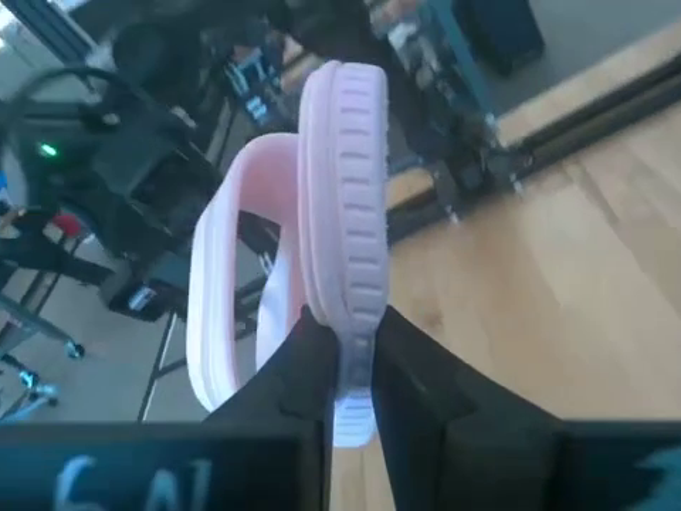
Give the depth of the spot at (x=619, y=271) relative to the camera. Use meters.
0.552 m
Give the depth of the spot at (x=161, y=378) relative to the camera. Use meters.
2.359 m
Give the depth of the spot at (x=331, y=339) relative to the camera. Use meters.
0.085 m
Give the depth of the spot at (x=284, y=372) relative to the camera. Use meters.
0.070 m
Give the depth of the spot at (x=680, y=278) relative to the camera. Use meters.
0.507 m
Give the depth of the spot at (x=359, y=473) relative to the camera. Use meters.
0.571 m
